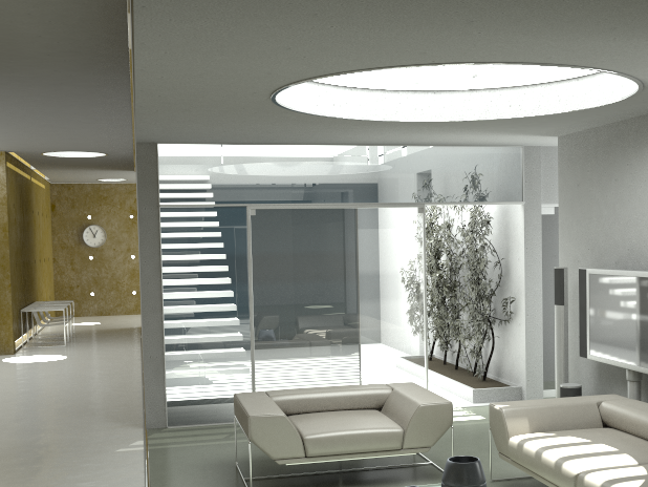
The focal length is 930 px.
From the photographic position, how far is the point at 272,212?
9107 millimetres

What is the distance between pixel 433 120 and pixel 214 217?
2.58 m

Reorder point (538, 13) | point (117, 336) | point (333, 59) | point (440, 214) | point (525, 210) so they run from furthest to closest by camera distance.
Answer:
1. point (117, 336)
2. point (440, 214)
3. point (525, 210)
4. point (333, 59)
5. point (538, 13)

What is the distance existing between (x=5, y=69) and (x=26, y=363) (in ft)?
22.6

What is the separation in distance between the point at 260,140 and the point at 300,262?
1253 mm

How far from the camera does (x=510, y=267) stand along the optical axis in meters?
10.0

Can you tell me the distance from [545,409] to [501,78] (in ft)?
8.44

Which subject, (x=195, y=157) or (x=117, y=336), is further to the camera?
(x=117, y=336)

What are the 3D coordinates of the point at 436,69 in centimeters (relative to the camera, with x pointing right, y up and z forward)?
(82, 126, 679)

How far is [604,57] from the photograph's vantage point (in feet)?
16.2

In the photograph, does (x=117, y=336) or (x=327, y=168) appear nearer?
(x=327, y=168)

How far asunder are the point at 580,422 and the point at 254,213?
3.99 metres

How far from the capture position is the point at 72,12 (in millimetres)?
6424

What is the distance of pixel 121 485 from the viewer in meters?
6.83

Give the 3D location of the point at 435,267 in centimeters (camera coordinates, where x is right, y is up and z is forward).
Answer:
(142, -30, 1174)

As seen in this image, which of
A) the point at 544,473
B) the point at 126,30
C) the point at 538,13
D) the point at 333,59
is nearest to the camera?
the point at 538,13

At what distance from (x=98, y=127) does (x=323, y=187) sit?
4.60 m

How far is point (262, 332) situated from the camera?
9.08 m

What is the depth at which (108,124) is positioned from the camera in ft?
40.4

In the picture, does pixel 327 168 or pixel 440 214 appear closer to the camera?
pixel 327 168

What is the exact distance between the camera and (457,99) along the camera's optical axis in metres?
7.48

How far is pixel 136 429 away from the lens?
29.2ft

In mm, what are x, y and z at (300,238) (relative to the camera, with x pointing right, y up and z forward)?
(-227, 44, 9161)
